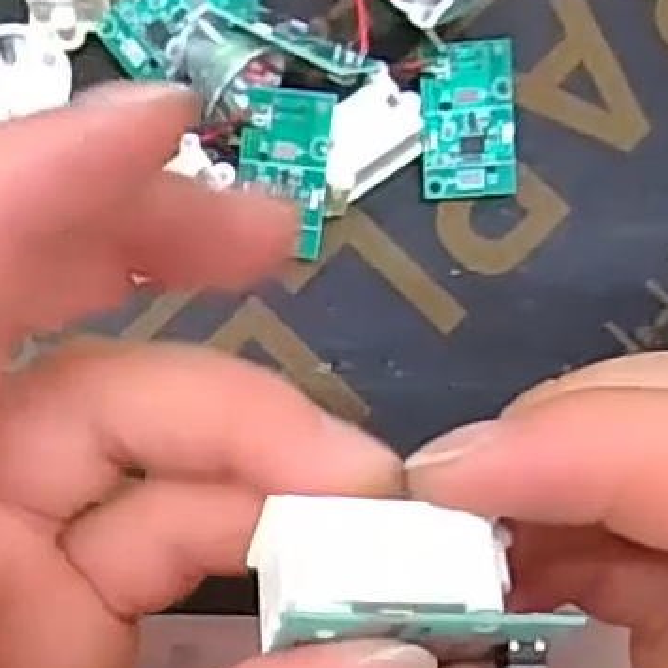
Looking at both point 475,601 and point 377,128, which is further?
point 377,128

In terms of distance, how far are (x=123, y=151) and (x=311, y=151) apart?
12.4 cm

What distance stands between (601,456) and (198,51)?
15.1 cm

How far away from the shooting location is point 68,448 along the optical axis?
0.14 metres

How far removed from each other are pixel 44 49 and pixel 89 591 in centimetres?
12.7

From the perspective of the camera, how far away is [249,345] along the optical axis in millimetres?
238

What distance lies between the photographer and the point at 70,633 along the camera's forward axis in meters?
0.14

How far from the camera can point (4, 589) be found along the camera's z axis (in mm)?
139

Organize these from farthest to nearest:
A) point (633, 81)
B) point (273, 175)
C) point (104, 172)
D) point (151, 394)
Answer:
1. point (633, 81)
2. point (273, 175)
3. point (151, 394)
4. point (104, 172)

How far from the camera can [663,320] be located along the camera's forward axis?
0.825 ft

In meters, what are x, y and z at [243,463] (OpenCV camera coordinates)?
(-0.011, 0.016, 0.135)

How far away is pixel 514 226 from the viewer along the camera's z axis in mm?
252

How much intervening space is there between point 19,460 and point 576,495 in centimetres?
7.0

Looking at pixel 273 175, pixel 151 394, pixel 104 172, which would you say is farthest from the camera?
pixel 273 175

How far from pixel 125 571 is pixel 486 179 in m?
0.13

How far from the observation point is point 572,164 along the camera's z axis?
0.26 m

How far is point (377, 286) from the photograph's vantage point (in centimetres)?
24.6

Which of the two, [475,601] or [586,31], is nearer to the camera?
[475,601]

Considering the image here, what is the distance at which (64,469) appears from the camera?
0.462 feet

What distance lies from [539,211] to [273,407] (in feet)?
0.43

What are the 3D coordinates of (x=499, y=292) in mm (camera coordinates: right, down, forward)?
(35, -8, 249)

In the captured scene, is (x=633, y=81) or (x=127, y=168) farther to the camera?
(x=633, y=81)

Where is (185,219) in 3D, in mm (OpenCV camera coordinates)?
(-17, -13, 126)
